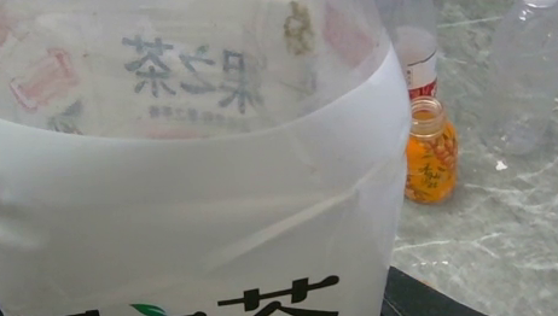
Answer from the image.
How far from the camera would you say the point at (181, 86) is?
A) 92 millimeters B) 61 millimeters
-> B) 61 millimeters
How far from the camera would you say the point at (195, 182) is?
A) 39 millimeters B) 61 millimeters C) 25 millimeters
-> B) 61 millimeters
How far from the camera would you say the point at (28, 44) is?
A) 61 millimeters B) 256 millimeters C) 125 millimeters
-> A) 61 millimeters
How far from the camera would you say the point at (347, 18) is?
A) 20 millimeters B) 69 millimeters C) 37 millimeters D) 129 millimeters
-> B) 69 millimeters
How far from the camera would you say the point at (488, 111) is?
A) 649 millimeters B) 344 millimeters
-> A) 649 millimeters
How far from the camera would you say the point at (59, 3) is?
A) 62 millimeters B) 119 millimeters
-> A) 62 millimeters
